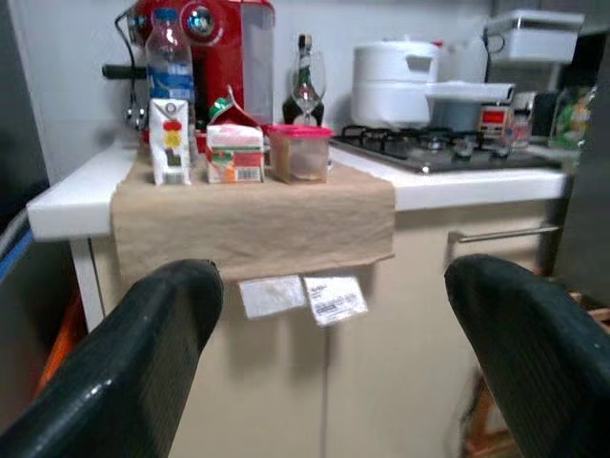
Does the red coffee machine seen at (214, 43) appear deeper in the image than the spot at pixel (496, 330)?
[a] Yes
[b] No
[a]
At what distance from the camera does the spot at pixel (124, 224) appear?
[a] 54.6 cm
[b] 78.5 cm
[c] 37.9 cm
[c]
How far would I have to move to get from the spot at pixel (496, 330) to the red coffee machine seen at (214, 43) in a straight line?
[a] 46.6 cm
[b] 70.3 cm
[b]
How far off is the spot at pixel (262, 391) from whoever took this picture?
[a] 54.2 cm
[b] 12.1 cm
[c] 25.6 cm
[a]
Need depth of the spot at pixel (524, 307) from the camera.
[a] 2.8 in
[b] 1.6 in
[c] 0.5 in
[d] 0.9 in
[a]
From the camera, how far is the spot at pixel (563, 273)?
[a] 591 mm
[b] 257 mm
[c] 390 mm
[a]
